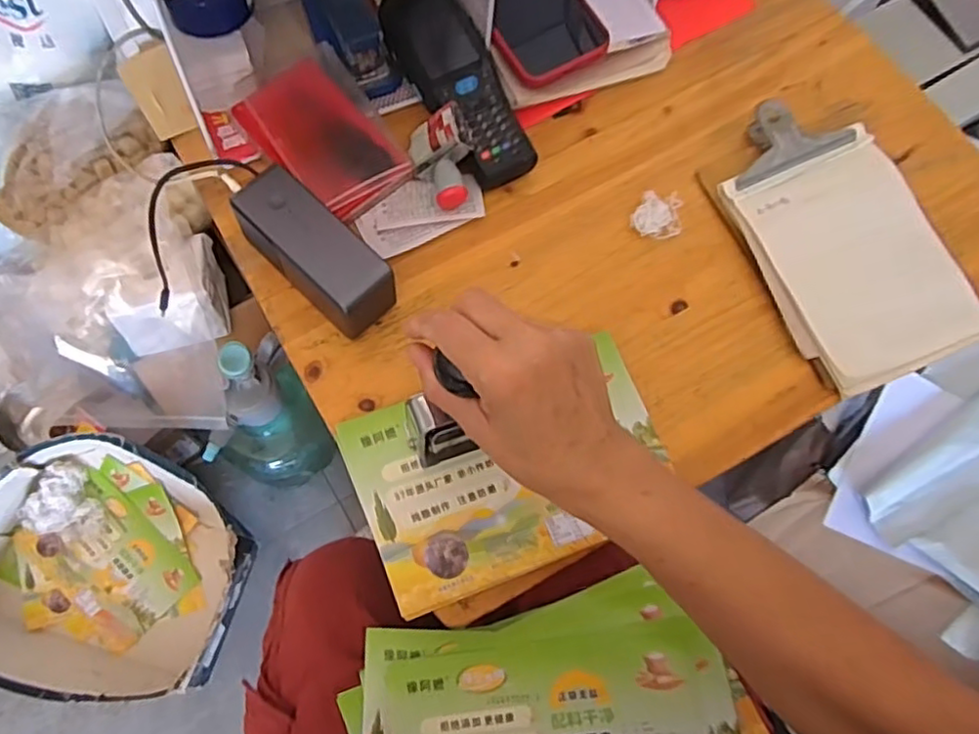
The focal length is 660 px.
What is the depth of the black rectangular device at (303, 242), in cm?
49.4
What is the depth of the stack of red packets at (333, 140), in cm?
52.7
